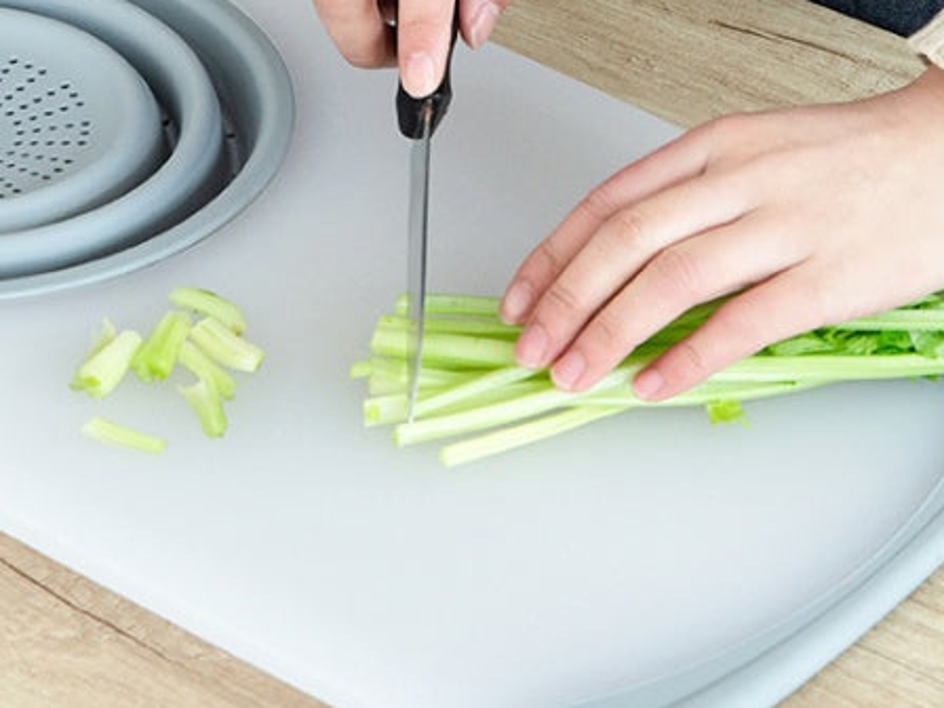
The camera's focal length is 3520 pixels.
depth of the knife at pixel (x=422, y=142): 102.5 cm
